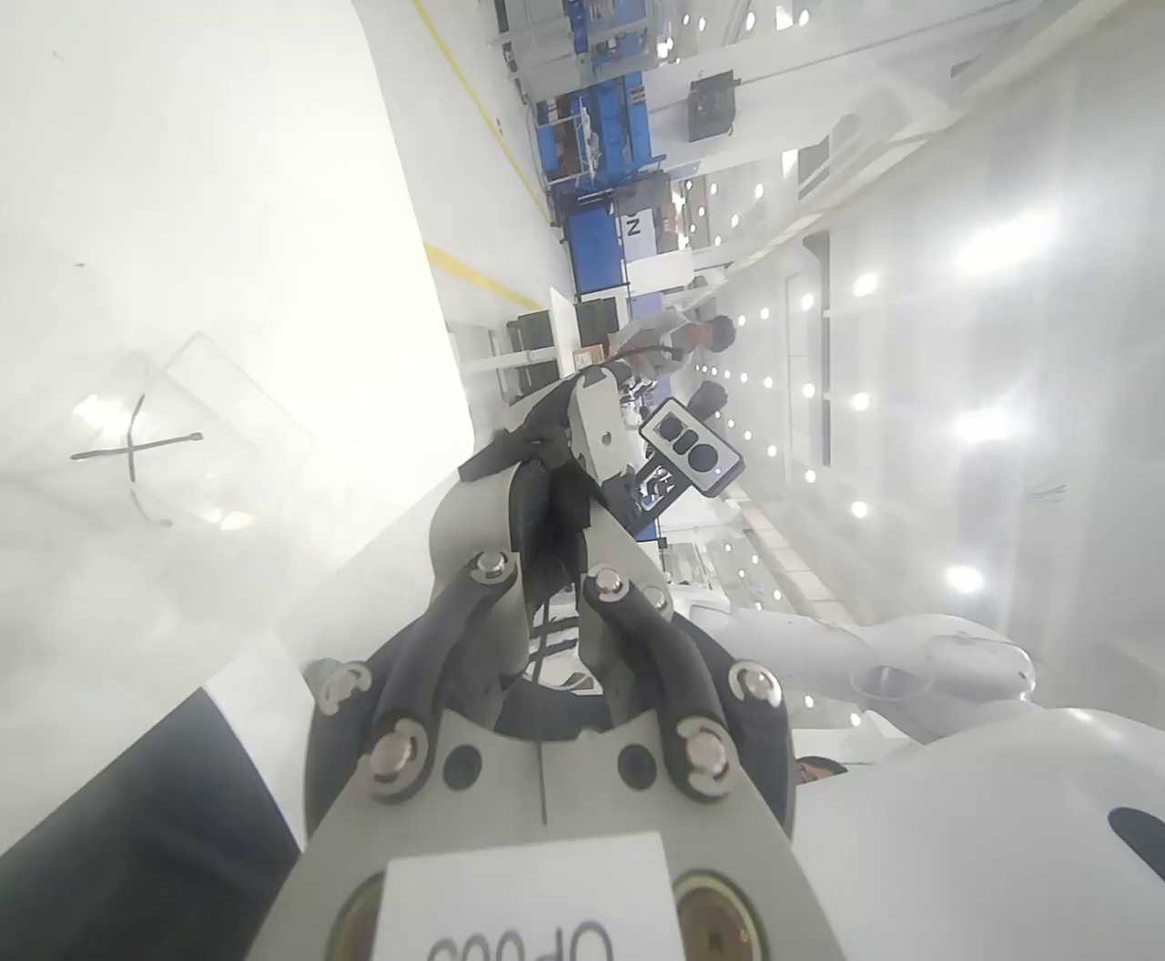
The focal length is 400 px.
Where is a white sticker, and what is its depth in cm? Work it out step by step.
Pixel: (596, 899)
Edge pixels: (383, 896), (673, 896)
Size in pixels = 673 − 383 = 290 px
True size ≈ 3.5 cm
Depth = focal length × true size ÷ size in pixels = 400 × 3.5 ÷ 290 = 4.8 cm
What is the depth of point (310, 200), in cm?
37.8
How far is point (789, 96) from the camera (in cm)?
436.6
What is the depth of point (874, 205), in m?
4.660
